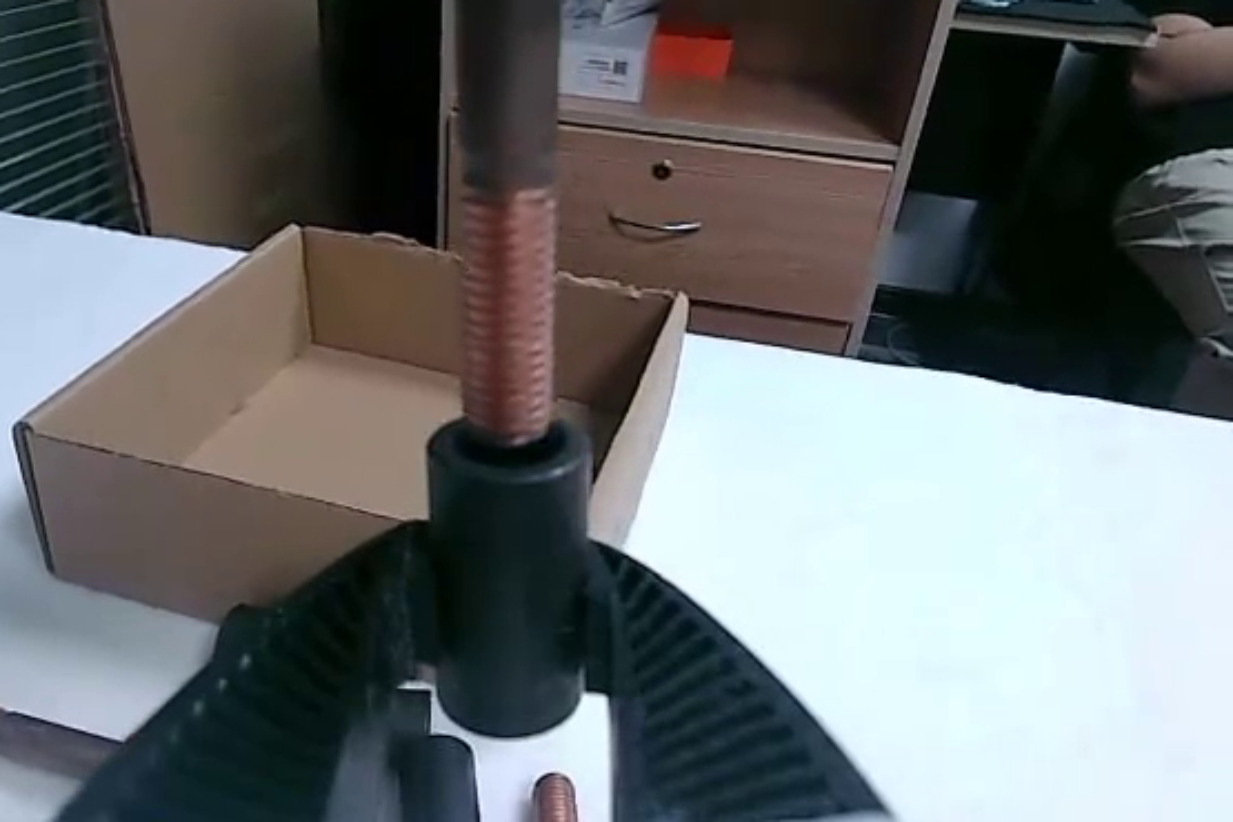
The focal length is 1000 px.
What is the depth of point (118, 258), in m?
0.473
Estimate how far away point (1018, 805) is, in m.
0.241
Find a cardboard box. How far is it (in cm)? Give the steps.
Position in the image: (603, 58)
Endpoints: (603, 99), (609, 26)
Span in the image = √((609 − 603)² + (99 − 26)²) = 73 px
Actual span ≈ 9.0 cm
Depth = focal length × actual span / span in the image = 1000 × 9.0 / 73 = 123.3 cm
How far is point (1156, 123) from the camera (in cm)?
142.3
